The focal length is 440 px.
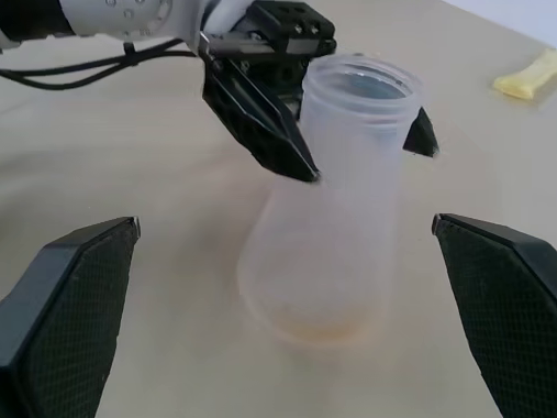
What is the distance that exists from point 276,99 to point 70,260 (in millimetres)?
136

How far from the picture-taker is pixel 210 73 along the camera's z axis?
0.664ft

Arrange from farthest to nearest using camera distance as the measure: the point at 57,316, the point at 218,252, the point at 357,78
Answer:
the point at 218,252 → the point at 357,78 → the point at 57,316

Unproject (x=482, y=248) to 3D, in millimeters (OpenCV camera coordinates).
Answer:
(39, 7, 83)

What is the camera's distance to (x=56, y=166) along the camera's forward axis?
33.0 centimetres

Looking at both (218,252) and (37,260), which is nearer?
(37,260)

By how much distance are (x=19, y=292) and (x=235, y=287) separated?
0.20 meters

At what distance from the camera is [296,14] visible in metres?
0.22

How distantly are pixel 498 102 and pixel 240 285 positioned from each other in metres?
0.42

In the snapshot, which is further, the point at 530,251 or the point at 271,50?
the point at 271,50

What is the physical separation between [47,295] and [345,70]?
0.504 feet

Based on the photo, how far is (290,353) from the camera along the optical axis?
0.23 metres

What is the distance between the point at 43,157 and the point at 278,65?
0.732 ft

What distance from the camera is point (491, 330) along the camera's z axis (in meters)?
0.08

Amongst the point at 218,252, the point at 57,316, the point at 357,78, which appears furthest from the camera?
the point at 218,252

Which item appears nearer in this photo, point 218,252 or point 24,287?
point 24,287

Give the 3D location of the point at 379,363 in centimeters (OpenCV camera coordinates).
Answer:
(5.4, 8.3, 23.3)

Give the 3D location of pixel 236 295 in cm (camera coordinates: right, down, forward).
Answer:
(-2.5, 5.1, 25.4)

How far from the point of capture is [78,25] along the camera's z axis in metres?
0.25

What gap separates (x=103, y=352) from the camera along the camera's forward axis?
78mm

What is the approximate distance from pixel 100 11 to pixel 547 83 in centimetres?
57.3

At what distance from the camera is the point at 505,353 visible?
7.5 cm

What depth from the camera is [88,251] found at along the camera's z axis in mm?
73
